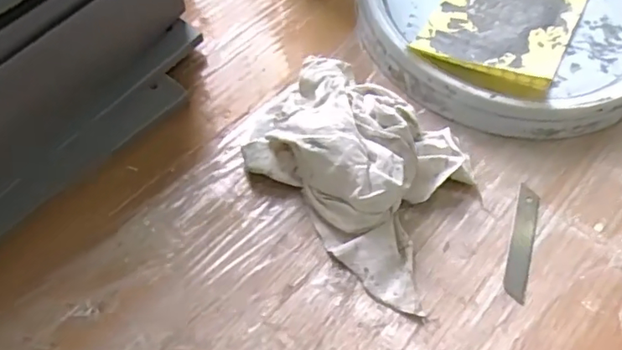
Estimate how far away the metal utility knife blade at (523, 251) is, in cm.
45.0
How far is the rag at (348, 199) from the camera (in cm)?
45.0
